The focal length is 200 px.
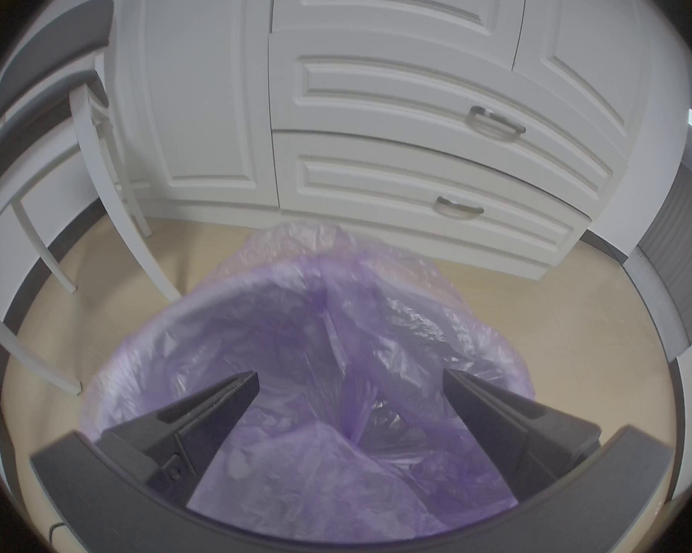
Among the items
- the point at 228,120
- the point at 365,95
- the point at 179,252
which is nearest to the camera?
the point at 365,95

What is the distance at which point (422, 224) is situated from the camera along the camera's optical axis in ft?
1.414

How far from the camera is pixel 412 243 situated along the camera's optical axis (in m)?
0.485

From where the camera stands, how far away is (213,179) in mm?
414

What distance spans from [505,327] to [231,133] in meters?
0.735

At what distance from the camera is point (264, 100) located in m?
0.275

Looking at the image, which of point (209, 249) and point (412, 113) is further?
point (209, 249)

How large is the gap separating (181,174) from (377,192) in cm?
50.7

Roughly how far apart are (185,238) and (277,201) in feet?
1.023

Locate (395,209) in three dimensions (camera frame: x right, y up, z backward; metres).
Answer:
(0.106, 0.144, -0.415)

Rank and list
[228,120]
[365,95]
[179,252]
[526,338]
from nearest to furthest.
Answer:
1. [365,95]
2. [228,120]
3. [526,338]
4. [179,252]

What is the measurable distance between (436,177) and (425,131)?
9.3 centimetres

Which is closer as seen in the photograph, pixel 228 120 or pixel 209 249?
pixel 228 120

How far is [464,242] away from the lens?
17.78 inches

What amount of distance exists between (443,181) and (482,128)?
0.125 meters

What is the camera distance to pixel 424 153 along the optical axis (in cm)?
31.6

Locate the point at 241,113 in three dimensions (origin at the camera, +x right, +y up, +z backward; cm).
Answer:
(-20.2, 31.5, -29.4)

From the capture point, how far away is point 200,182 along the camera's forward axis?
1.381 feet

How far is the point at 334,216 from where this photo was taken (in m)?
0.459

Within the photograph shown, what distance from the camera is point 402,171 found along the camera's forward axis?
35.2 cm

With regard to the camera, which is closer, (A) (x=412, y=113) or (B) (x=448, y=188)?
(A) (x=412, y=113)

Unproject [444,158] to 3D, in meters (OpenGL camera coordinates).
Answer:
(0.182, 0.217, -0.314)

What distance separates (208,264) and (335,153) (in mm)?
384
